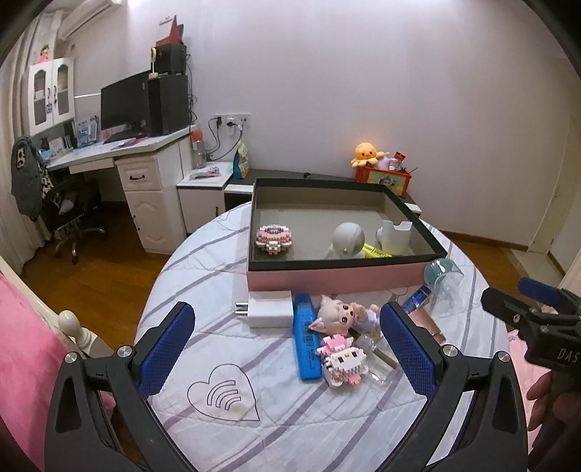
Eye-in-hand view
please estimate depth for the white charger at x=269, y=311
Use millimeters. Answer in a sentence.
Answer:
The distance between the lens and the white charger at x=269, y=311 is 231 millimeters.
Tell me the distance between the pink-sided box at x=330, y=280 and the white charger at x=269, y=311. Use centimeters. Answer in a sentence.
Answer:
Measured point to point, the pink-sided box at x=330, y=280 and the white charger at x=269, y=311 are 8.2 centimeters apart.
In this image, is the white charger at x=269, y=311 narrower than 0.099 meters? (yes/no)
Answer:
yes
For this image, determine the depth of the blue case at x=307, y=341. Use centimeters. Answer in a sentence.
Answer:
The estimated depth of the blue case at x=307, y=341 from the camera is 21.0 centimeters.
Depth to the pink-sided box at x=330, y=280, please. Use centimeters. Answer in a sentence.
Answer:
The pink-sided box at x=330, y=280 sits 26.3 centimeters from the camera.
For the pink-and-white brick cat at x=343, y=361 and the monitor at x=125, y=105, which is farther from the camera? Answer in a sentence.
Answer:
As for the pink-and-white brick cat at x=343, y=361 and the monitor at x=125, y=105, the farther away is the monitor.
